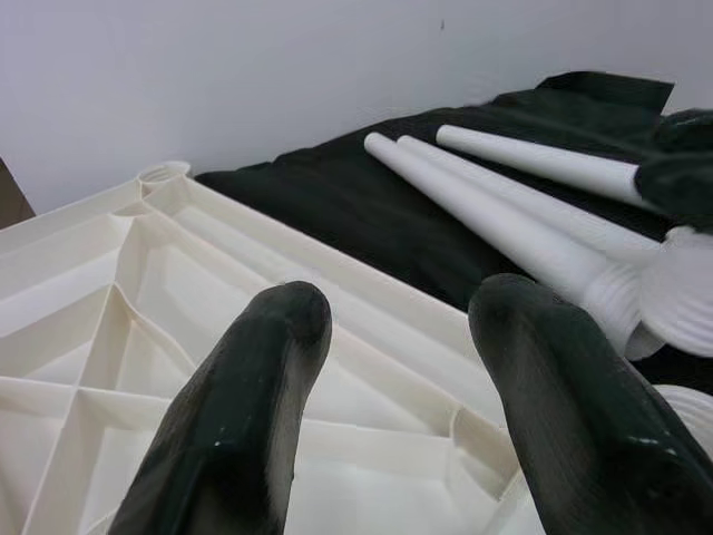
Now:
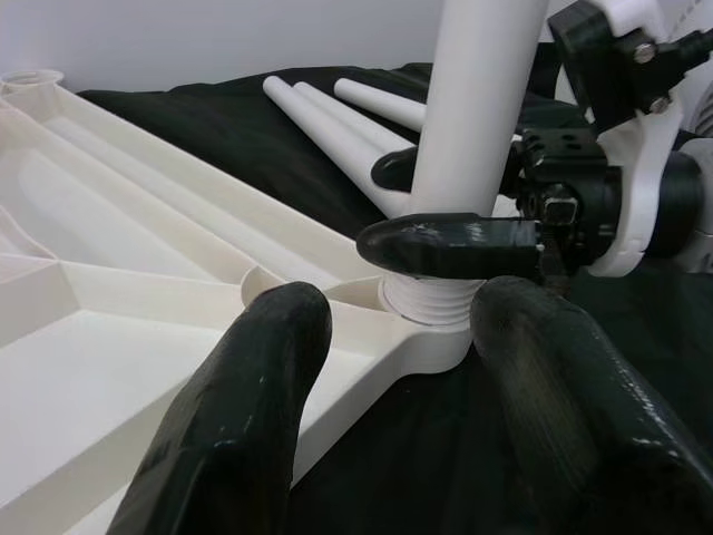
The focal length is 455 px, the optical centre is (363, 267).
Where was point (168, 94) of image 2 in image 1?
[276, 166]
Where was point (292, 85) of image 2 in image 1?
[395, 140]
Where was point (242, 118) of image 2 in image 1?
[357, 186]
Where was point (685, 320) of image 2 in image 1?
out of view
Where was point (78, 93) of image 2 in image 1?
[193, 177]
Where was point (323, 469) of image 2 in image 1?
out of view
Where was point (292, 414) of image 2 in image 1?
on the gripper
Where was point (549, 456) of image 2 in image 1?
on the gripper
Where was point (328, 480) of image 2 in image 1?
out of view
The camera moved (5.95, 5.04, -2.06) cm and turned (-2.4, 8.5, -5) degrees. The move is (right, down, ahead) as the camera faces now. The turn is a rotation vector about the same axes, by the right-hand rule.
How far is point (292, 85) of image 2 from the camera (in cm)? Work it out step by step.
Match in image 1: (395, 140)
Lens distortion: small
Corrected for the turn = (395, 140) rotated by (2.4, -8.5, 5) degrees = (339, 120)
Parallax in x = 339 - 292 = 47 px
Pixels from centre = 339 - 363 = -24 px
Depth = (focal length * move right - pixels from centre * move ahead) / parallax = (455 * 5.95 - (-24) * (-2.06)) / 47 = (2707.25 - 49.44) / 47 = 2657.81 / 47 = 56.5 cm
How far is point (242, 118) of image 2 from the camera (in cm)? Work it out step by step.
Match in image 1: (357, 186)
Lens distortion: small
Corrected for the turn = (357, 186) rotated by (2.4, -8.5, 5) degrees = (297, 162)
Parallax in x = 297 - 242 = 55 px
Pixels from centre = 297 - 363 = -66 px
Depth = (focal length * move right - pixels from centre * move ahead) / parallax = (455 * 5.95 - (-66) * (-2.06)) / 55 = (2707.25 - 135.96) / 55 = 2571.29 / 55 = 46.8 cm
